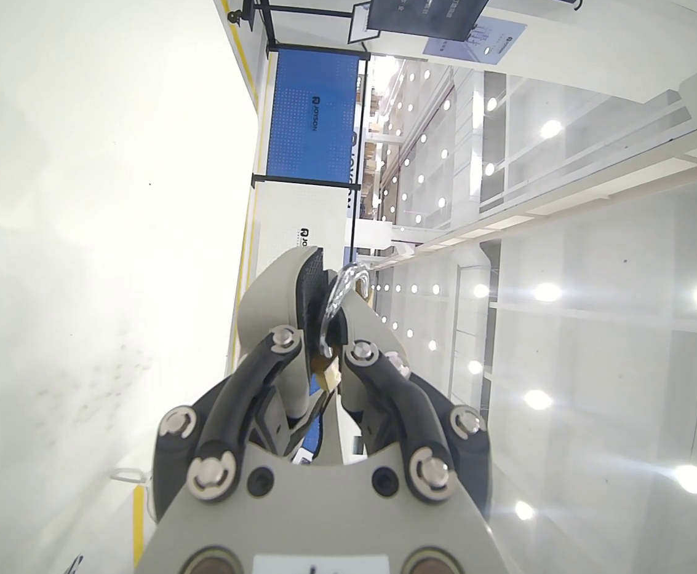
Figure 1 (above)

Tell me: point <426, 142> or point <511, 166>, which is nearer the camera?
Point <511, 166>.
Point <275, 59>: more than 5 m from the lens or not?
Nope.
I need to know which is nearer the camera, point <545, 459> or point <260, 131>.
Point <260, 131>.
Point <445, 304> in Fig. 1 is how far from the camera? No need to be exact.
9.9 m.
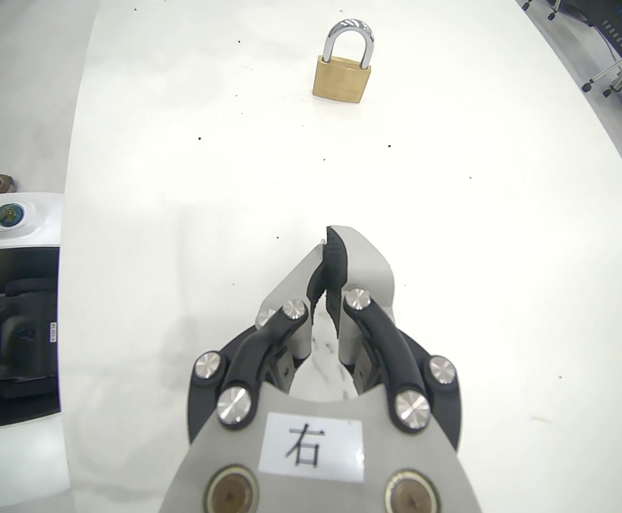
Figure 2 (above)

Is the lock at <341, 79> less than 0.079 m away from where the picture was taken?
Nope.
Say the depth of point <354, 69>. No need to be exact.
0.2 m.
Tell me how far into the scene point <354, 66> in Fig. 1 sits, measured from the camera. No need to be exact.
2.9 m.
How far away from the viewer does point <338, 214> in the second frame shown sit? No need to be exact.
0.2 m.
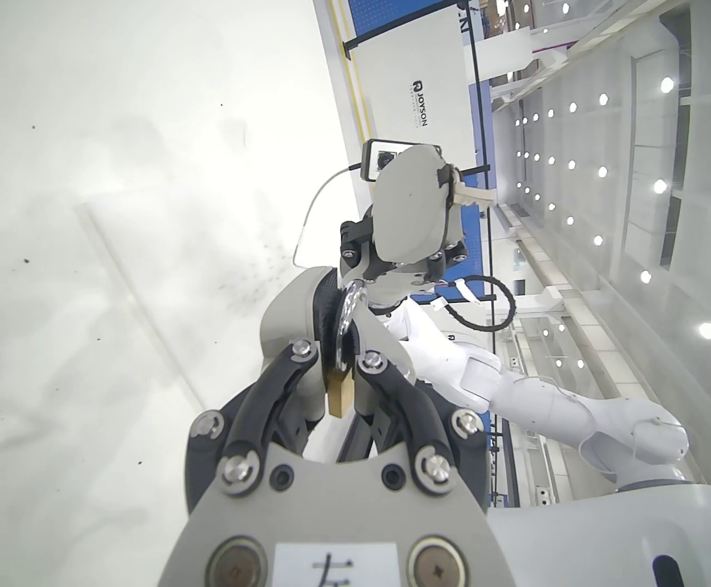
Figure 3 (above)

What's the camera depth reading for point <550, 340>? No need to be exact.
6.0 m.
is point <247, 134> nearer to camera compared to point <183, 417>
Nope.
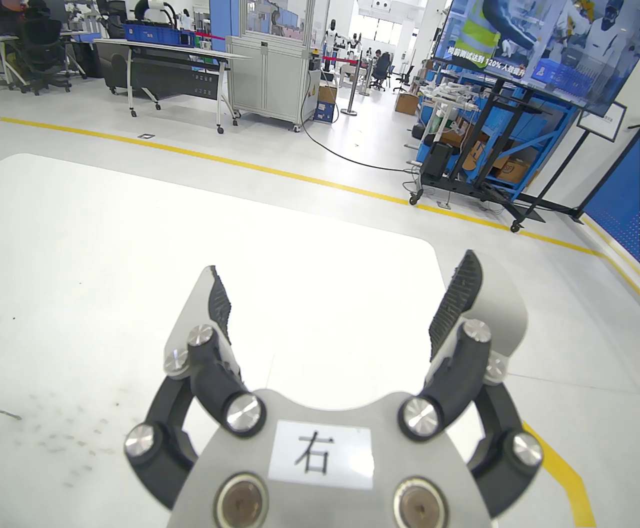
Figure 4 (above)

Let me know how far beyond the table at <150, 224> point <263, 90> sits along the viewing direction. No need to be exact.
2.4 m.
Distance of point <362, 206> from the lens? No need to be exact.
1.9 m.
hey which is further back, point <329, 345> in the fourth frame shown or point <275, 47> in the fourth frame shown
Point <275, 47> in the fourth frame shown.
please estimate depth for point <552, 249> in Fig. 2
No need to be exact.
0.2 m.
